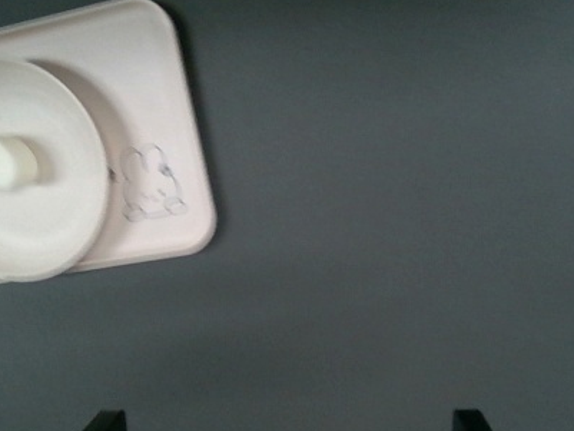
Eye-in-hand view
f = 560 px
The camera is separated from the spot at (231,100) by 47.5 centimeters.
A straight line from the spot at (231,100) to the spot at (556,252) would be 29.9 centimeters long.
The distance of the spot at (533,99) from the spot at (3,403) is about 58.0 centimeters.
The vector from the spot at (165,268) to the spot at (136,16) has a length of 21.9 centimeters.
